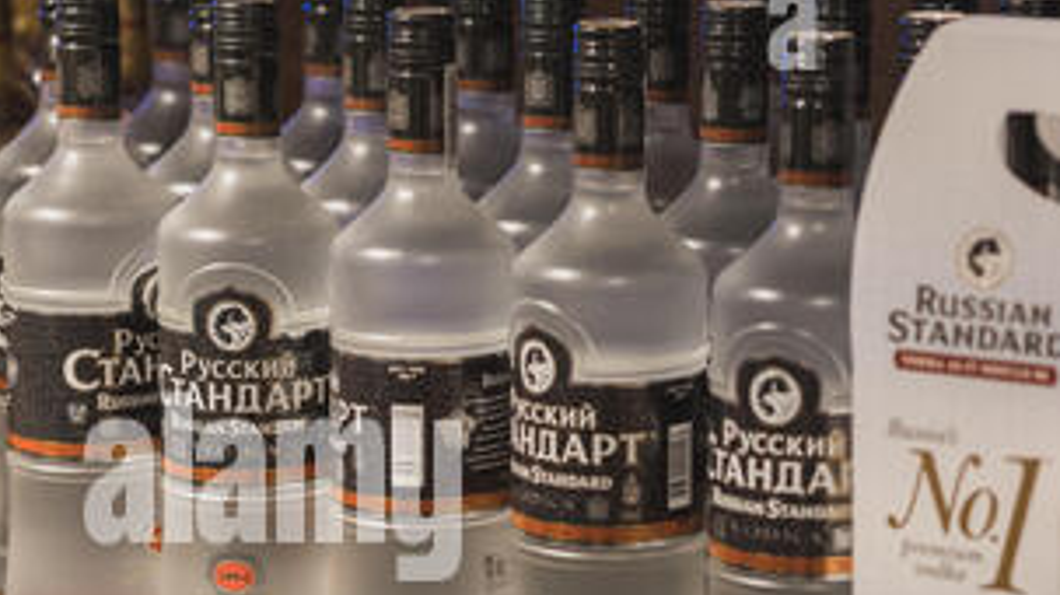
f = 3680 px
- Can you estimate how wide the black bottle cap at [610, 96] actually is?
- About 0.1 feet.
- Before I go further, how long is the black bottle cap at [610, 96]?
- It comes to about 0.2 feet.
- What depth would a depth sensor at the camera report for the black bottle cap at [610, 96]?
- The camera is 4.9 feet from the black bottle cap at [610, 96].
